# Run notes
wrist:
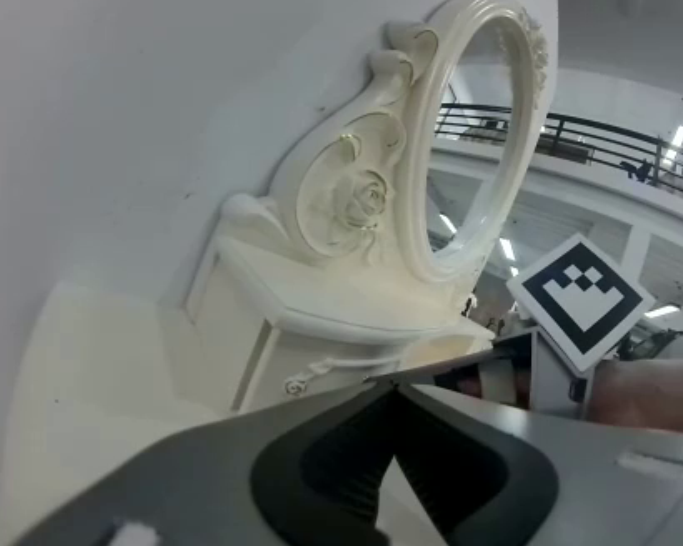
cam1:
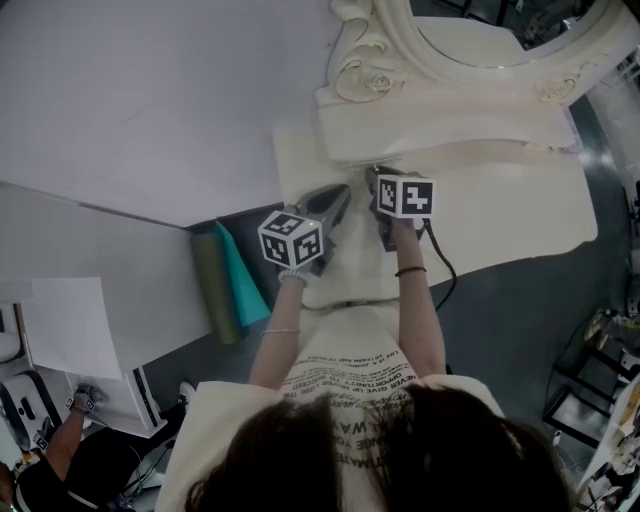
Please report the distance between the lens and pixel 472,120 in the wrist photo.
Around 125.7 in.
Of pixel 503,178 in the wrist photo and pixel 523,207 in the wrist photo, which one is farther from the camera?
Pixel 523,207 in the wrist photo.
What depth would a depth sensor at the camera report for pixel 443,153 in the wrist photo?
Around 127.0 in.
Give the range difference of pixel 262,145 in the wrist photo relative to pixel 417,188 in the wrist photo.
Around -3.6 in.
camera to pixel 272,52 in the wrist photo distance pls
Around 7.6 in.
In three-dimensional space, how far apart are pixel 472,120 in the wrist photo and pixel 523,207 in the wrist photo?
Around 64.6 in.
